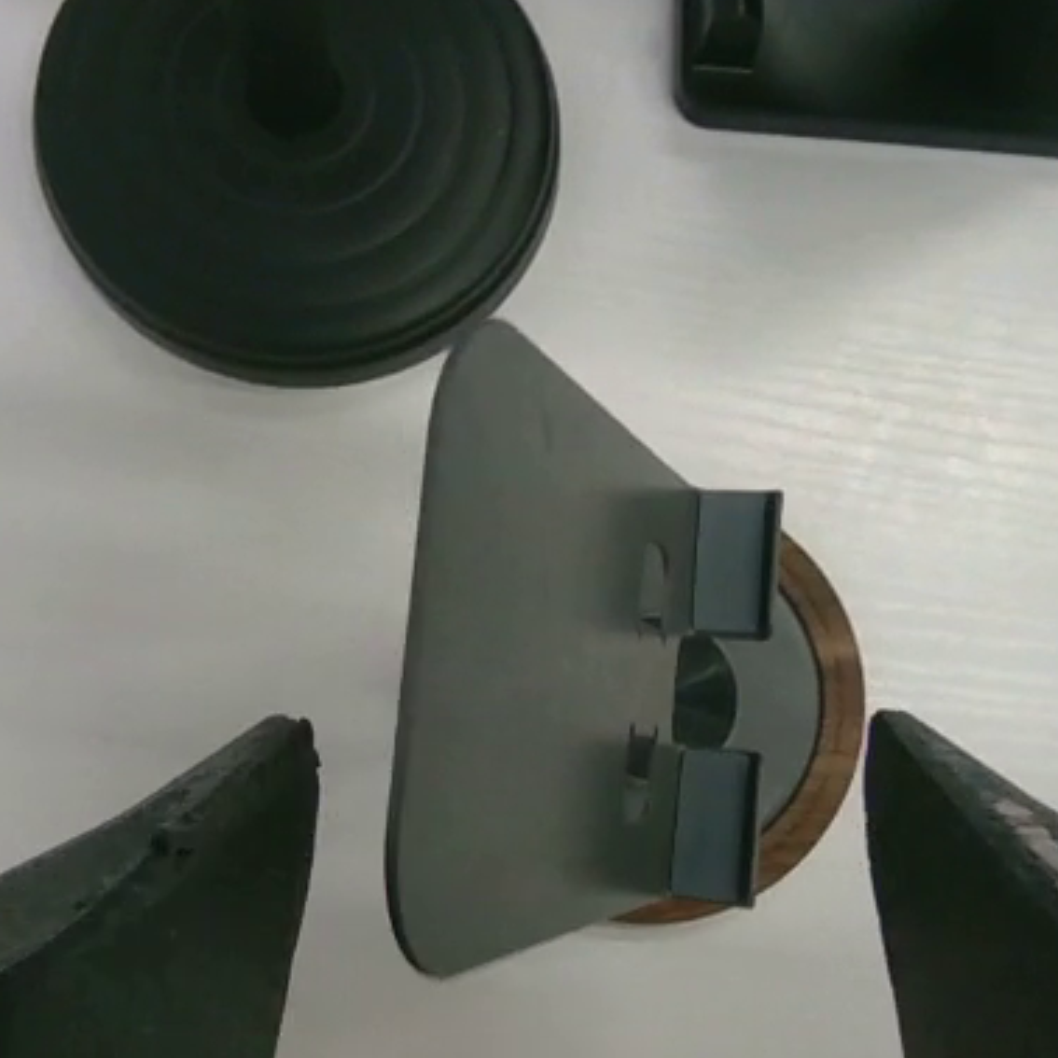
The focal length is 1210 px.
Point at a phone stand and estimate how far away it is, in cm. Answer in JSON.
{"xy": [292, 99], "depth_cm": 24.1}
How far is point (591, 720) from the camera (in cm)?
15.7
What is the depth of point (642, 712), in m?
0.179
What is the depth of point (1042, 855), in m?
0.098
